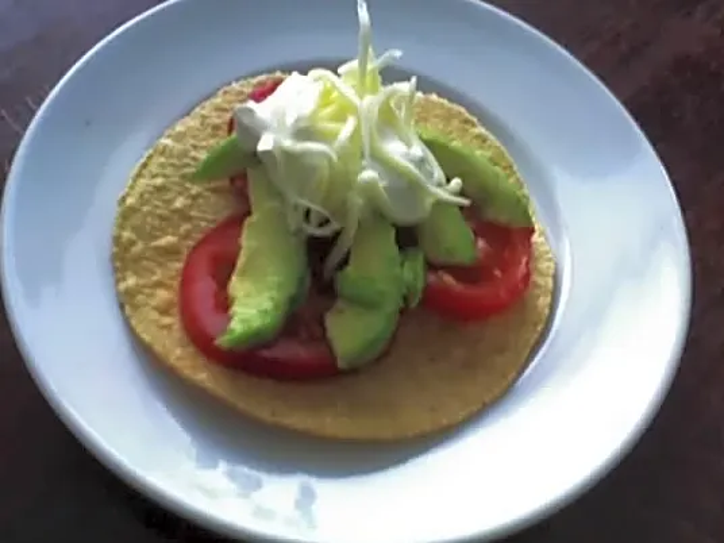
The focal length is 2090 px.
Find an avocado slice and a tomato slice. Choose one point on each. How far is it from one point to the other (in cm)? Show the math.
Avocado slice: at (265, 272), depth ≈ 65.4 cm
Tomato slice: at (214, 315), depth ≈ 65.6 cm
Difference across the image ≈ 2.1 cm
Depth difference = 65.6 − 65.4 = 0.2 cm
Straight-line distance = √(difference across the image² + depth difference²) = √(2.1² + 0.2²) = 2.1 cm
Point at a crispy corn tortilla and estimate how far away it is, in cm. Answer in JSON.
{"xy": [335, 405], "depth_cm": 65.1}
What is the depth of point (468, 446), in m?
0.647
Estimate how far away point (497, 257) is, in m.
0.689
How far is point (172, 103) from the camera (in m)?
0.725
